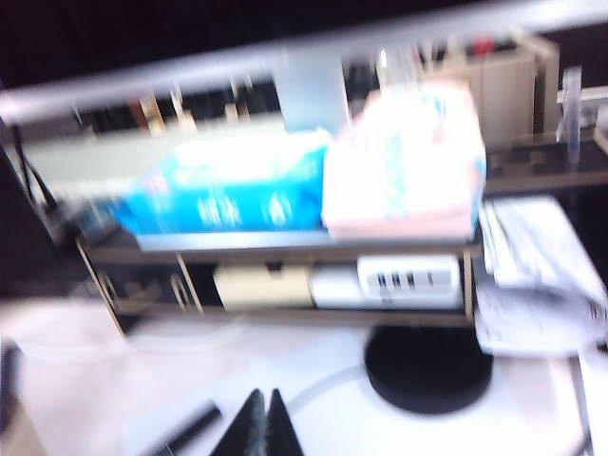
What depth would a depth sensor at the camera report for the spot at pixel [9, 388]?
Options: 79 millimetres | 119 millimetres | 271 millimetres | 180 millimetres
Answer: 271 millimetres
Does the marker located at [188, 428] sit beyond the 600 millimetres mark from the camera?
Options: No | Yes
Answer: No
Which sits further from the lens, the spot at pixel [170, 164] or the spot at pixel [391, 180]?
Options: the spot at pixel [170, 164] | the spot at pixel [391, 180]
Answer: the spot at pixel [170, 164]
